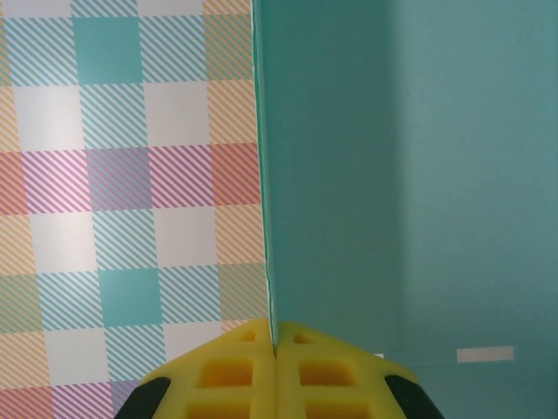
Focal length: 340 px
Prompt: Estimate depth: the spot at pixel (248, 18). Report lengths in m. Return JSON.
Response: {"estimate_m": 0.468}

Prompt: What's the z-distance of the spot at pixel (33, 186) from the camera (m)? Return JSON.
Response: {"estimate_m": 0.481}

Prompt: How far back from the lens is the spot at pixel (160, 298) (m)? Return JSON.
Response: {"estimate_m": 0.509}

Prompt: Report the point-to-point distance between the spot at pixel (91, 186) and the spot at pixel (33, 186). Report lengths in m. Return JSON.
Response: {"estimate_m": 0.082}

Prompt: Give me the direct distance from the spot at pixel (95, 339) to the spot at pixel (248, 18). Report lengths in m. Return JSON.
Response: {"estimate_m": 0.515}

